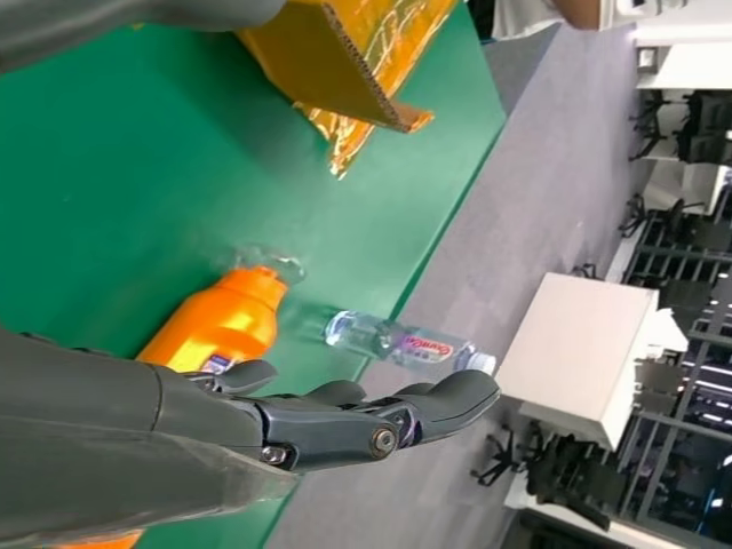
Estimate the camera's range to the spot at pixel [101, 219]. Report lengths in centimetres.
Around 34.6 cm
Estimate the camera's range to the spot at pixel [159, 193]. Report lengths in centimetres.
Around 37.8 cm
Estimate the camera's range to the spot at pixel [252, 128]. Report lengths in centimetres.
Around 43.4 cm
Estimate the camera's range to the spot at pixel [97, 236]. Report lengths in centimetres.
Around 34.7 cm
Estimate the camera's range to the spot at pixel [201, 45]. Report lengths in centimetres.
Around 37.5 cm
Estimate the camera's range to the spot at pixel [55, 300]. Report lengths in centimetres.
Around 33.4 cm
